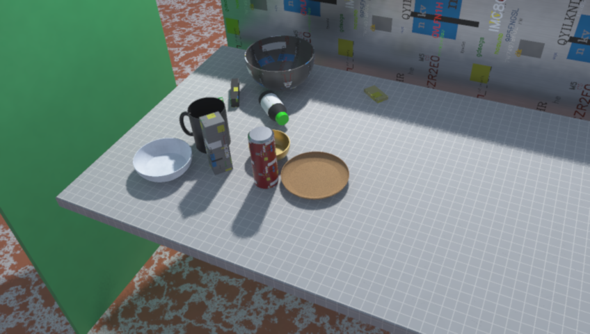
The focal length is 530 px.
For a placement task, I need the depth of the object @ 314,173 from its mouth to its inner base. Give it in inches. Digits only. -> 0.6
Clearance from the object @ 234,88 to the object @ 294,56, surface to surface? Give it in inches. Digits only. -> 1.5
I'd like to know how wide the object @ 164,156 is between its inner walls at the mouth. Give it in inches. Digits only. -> 5.0
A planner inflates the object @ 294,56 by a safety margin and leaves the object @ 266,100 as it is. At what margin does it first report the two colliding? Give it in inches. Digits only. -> 0.6
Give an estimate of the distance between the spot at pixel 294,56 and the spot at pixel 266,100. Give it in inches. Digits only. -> 8.4
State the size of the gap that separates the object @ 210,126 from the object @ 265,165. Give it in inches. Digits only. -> 2.4
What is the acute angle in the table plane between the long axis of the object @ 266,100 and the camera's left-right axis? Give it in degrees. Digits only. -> 65
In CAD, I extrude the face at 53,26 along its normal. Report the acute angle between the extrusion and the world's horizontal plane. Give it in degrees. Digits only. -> 0
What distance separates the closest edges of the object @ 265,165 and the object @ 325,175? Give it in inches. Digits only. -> 0.2
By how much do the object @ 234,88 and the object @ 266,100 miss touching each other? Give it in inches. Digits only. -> 2.1
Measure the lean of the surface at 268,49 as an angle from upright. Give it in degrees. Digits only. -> 15
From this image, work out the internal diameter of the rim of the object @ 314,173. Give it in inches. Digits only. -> 5.7
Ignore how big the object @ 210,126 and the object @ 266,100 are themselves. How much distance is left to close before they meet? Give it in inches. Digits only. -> 5.9
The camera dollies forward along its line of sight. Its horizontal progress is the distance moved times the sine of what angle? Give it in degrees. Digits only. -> 48
